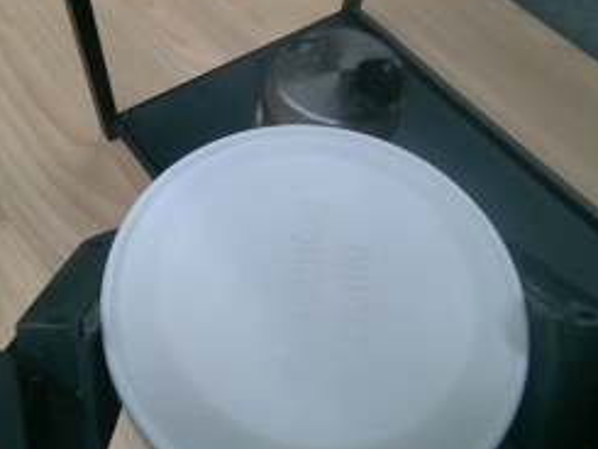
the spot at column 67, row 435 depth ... 67 mm
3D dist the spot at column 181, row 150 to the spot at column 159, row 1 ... 150 mm
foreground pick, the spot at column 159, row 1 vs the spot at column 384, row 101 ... The spot at column 384, row 101
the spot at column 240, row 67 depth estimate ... 342 mm
